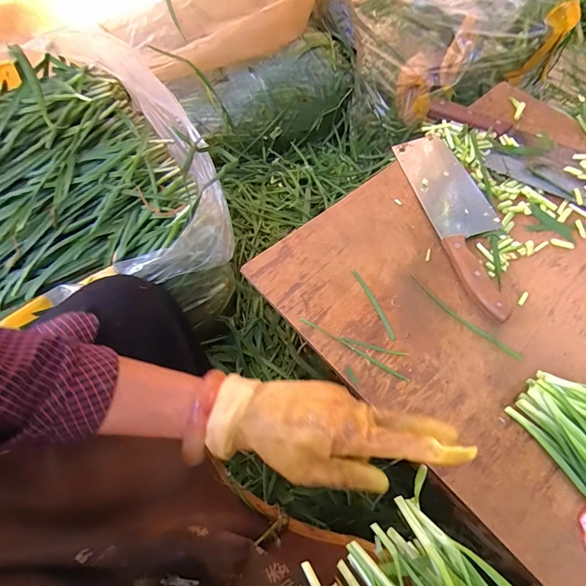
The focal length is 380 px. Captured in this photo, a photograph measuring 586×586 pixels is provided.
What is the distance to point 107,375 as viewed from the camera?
26.0 cm

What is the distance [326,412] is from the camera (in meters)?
0.277

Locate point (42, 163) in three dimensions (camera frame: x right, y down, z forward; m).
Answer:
(-0.308, -0.160, 0.466)

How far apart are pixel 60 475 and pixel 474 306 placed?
1.437 ft

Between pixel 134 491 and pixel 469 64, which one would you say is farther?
pixel 469 64

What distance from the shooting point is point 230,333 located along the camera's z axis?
23.35 inches

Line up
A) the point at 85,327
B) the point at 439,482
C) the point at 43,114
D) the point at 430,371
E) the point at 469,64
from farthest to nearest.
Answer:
the point at 469,64, the point at 43,114, the point at 430,371, the point at 439,482, the point at 85,327

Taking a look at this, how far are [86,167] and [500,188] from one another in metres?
0.528

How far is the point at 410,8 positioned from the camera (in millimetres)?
702

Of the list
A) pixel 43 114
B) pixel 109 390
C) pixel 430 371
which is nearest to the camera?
pixel 109 390

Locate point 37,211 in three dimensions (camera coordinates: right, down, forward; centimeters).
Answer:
(-30.2, -9.7, 44.8)

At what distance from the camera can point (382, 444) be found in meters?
0.262

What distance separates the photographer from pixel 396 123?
823 mm

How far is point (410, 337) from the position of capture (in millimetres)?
412

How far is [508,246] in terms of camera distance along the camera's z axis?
1.523 ft

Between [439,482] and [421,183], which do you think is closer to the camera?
[439,482]

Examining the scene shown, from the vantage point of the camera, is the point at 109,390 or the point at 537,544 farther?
the point at 537,544

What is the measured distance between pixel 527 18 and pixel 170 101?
612 millimetres

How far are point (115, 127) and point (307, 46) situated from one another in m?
0.594

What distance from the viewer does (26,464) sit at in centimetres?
30.6

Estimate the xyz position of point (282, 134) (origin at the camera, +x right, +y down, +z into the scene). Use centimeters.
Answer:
(-2.6, -37.4, 89.7)

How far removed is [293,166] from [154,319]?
2.062 ft

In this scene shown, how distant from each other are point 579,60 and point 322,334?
4.994 feet
